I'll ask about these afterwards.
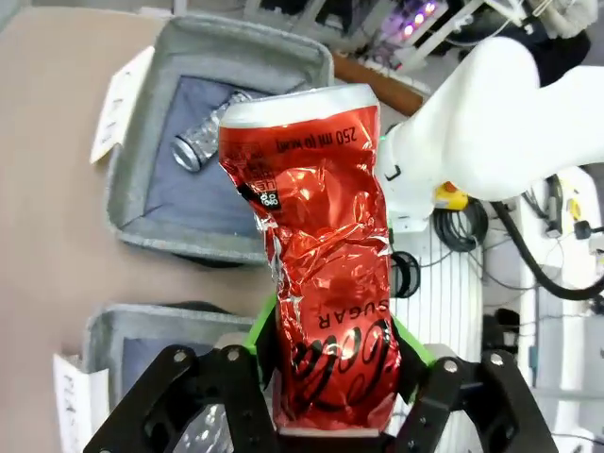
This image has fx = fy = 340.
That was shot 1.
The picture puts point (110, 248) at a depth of 0.340 m.
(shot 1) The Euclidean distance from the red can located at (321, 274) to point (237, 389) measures 0.044 m.
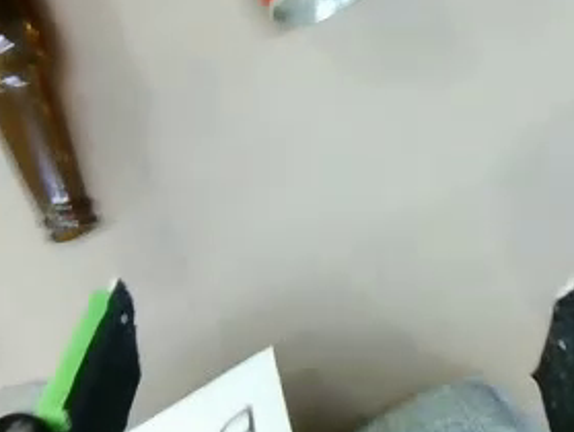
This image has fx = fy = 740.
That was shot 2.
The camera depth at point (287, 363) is 0.304 m.
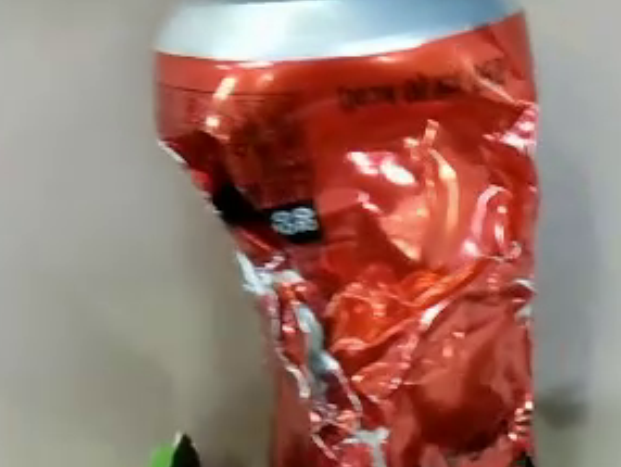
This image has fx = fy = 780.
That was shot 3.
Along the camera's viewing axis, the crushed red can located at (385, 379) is 0.104 m out.
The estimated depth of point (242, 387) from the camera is 0.137 m.
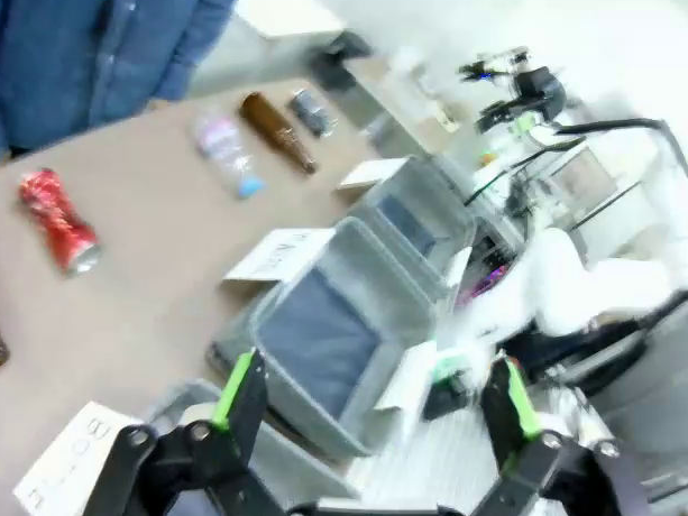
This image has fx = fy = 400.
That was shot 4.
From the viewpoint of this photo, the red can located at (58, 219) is 0.365 m away.
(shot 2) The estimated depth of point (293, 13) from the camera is 0.300 m.
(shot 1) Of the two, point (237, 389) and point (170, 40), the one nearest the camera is point (237, 389).
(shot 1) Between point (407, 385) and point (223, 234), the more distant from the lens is point (223, 234).
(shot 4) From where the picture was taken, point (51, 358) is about 0.320 m away.
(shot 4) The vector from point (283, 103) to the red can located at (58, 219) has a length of 0.587 m.
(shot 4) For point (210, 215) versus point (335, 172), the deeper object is point (335, 172).
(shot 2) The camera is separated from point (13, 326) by 0.322 m.
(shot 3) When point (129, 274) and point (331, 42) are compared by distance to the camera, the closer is point (331, 42).
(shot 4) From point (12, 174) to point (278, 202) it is 0.412 m.
